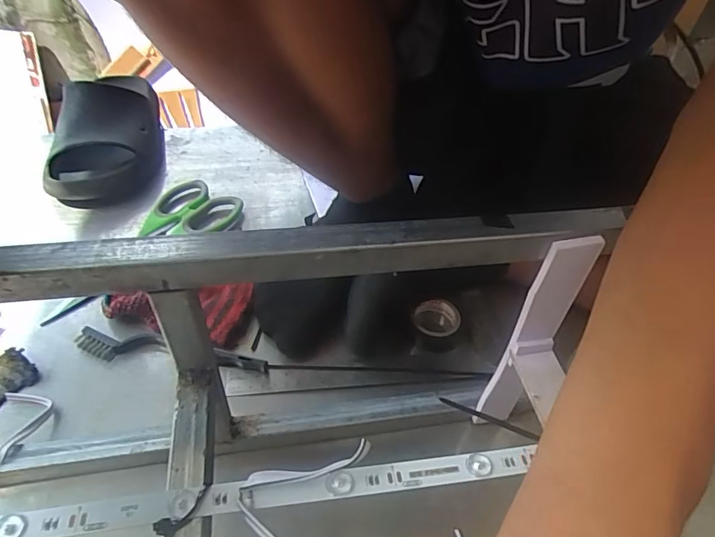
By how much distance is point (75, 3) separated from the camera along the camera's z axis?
1069 millimetres

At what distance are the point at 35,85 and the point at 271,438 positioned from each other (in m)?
1.197

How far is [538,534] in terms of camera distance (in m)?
0.157

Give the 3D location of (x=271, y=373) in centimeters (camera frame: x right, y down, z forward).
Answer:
(-7.5, 9.2, 42.6)

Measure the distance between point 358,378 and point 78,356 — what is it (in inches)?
9.57

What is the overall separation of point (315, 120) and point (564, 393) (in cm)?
21.1

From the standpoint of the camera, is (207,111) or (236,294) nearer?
(236,294)

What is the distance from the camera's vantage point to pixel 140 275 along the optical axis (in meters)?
0.229

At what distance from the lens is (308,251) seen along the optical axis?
0.791 ft

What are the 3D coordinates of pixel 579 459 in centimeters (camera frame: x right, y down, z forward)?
(7.7, 6.6, 16.8)

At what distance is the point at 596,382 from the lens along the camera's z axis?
186 mm

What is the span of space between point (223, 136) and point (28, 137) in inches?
26.75

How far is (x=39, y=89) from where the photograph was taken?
1.162 m

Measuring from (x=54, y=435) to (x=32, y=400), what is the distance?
0.132 ft

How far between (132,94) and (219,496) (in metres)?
0.591

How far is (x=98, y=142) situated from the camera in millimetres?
594

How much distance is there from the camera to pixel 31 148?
3.480ft

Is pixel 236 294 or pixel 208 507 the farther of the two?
pixel 236 294

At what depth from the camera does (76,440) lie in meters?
0.356

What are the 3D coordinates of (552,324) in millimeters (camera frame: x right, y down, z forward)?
(125, 36, 312)

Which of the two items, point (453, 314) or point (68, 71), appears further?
point (68, 71)

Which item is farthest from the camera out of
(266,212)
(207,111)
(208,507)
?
(207,111)

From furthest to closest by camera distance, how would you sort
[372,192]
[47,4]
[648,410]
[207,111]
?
[207,111] → [47,4] → [372,192] → [648,410]
